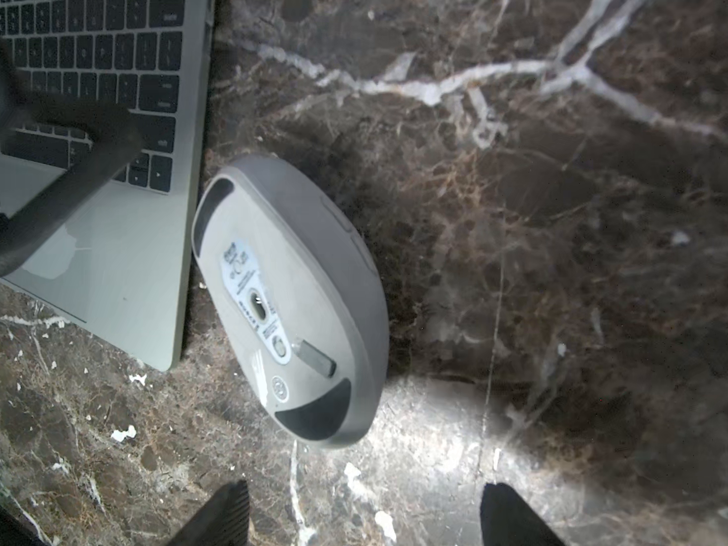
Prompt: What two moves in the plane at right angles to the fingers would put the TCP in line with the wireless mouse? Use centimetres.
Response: left by 2.5, then up by 5.6

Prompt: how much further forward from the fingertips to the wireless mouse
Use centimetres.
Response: 3.5

